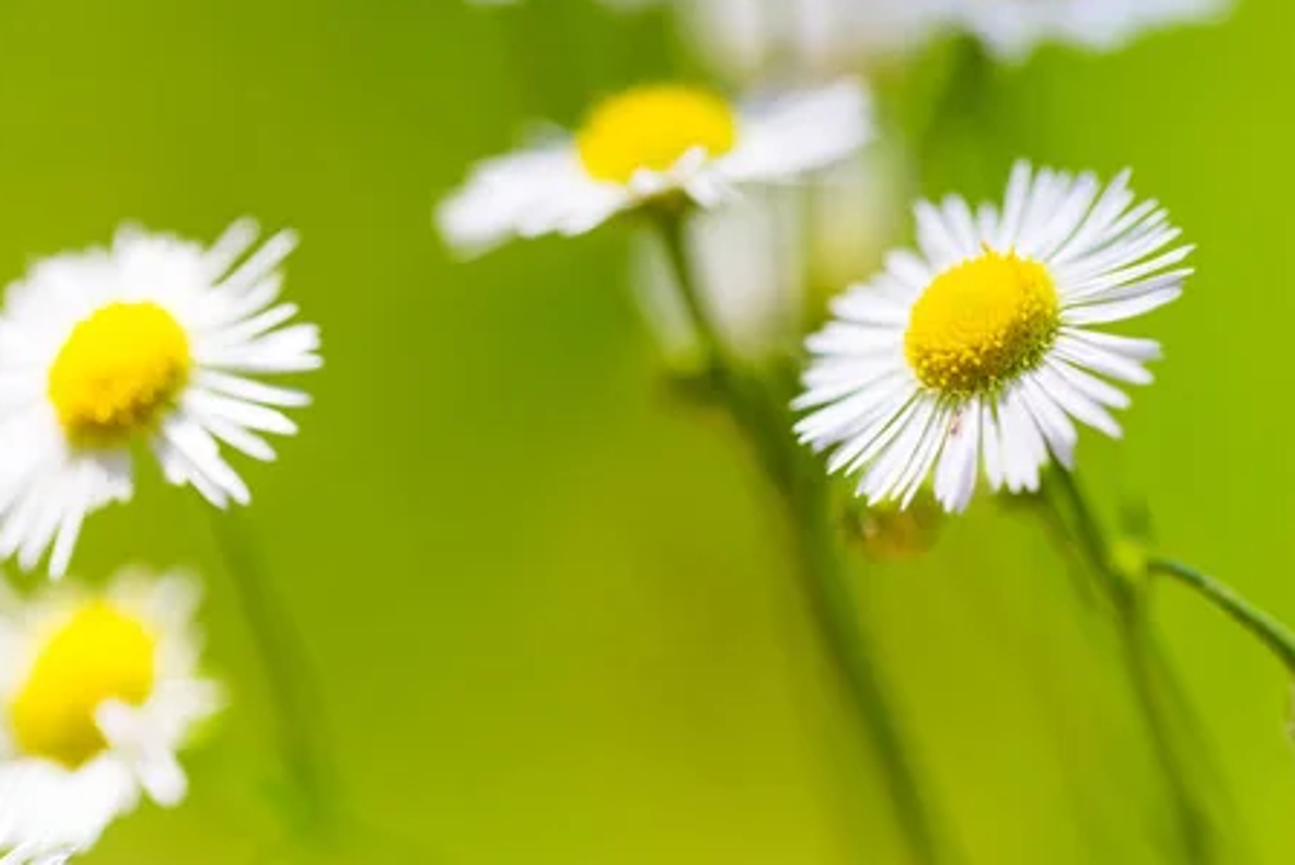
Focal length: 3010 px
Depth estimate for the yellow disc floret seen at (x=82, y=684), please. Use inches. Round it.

around 5 inches

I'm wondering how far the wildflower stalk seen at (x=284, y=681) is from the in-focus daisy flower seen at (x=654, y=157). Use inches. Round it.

around 1 inch

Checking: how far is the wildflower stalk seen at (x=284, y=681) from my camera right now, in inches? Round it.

around 5 inches

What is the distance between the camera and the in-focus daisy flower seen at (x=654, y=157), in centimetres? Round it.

around 13 centimetres

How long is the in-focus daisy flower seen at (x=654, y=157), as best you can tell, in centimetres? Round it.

around 2 centimetres

